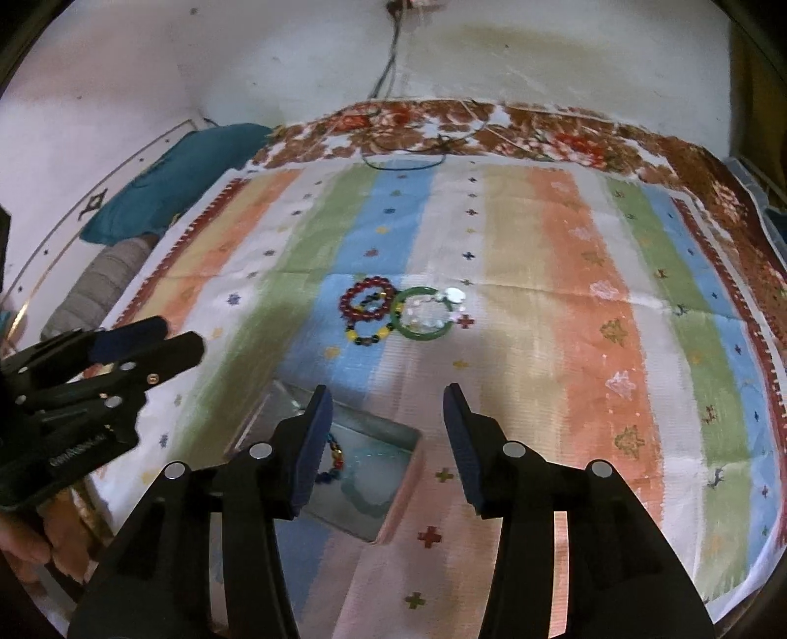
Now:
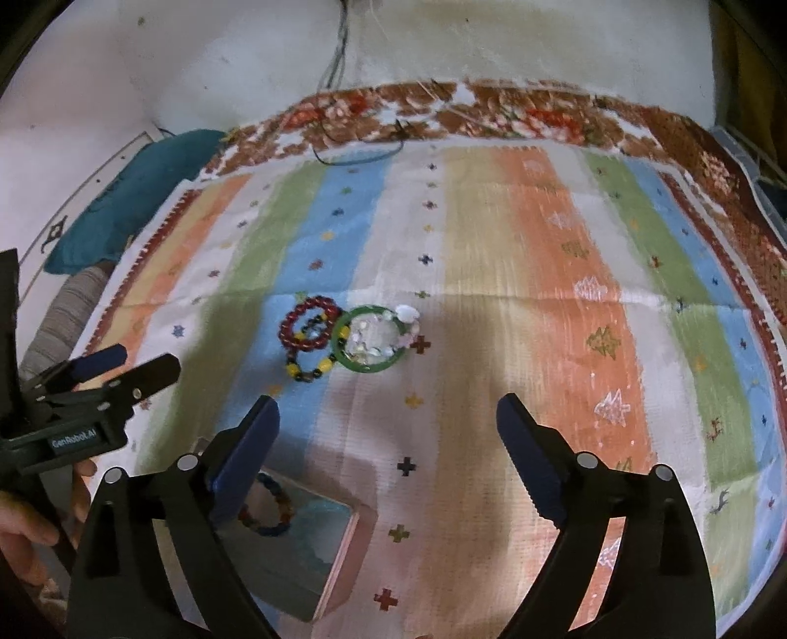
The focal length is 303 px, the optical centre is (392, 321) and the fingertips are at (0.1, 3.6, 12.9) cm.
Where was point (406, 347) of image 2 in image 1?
[454, 321]
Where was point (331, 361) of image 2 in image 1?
[389, 329]
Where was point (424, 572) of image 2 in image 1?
[464, 510]
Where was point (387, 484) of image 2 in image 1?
[435, 432]
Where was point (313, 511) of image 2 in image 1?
[371, 456]
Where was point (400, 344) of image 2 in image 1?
[450, 318]
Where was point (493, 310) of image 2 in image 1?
[524, 299]
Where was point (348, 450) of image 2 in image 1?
[402, 403]
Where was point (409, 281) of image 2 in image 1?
[455, 271]
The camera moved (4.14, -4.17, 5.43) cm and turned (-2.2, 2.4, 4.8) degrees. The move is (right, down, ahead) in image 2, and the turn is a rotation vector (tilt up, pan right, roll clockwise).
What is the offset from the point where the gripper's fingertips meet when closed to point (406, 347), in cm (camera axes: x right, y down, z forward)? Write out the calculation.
Match in image 1: (454, 321)
Lens distortion: small
With the camera's turn undone = (454, 321) rotated by (2.2, -2.4, -4.8) degrees = (440, 305)
Parallax in y = 305 - 347 = -42 px
Pixels from centre = 305 - 321 = -16 px
Depth = (focal length * move down - pixels from centre * move ahead) / parallax = (303 * (-4.17) - (-16) * 5.43) / (-42) = (-1263.51 - (-86.88)) / (-42) = -1176.63 / (-42) = 28.0 cm
Right of the camera = (x - centre x) * depth / focal length = (406 - 392) * 28.0 / 303 = 1.3 cm
Down from the camera = (y - centre y) * depth / focal length = (347 - 321) * 28.0 / 303 = 2.4 cm
From the fingertips = (right, down, depth) - fingertips = (1.3, 2.4, 28.0) - (0.1, 3.6, 12.9) = (1.2, -1.2, 15.1) cm
Between the fingers? no
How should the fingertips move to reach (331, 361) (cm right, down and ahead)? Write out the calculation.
Match in image 1: (389, 329)
Lens distortion: small
With the camera's turn undone = (389, 329) rotated by (2.2, -2.4, -4.8) degrees = (377, 318)
Parallax in x = 377 - 331 = 46 px
Pixels from centre = 377 - 392 = -15 px
Depth = (focal length * move right - pixels from centre * move ahead) / parallax = (303 * 4.14 - (-15) * 5.43) / 46 = (1254.42 - (-81.45)) / 46 = 1335.87 / 46 = 29.0 cm
Right of the camera = (x - centre x) * depth / focal length = (331 - 392) * 29.0 / 303 = -5.8 cm
Down from the camera = (y - centre y) * depth / focal length = (361 - 321) * 29.0 / 303 = 3.8 cm
From the fingertips = (right, down, depth) - fingertips = (-5.8, 3.8, 29.0) - (0.1, 3.6, 12.9) = (-5.9, 0.2, 16.1) cm
Between the fingers? no
